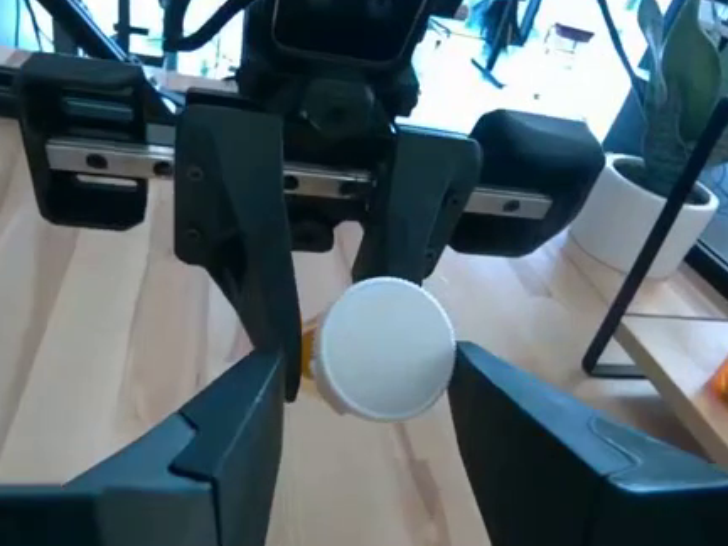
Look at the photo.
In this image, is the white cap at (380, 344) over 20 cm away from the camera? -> no
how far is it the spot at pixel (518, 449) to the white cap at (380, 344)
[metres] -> 0.031 m
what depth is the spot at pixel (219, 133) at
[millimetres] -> 147 mm
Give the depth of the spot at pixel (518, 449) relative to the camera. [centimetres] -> 7.8 cm
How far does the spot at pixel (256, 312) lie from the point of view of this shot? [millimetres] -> 140 mm
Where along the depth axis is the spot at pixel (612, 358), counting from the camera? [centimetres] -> 39.0 cm
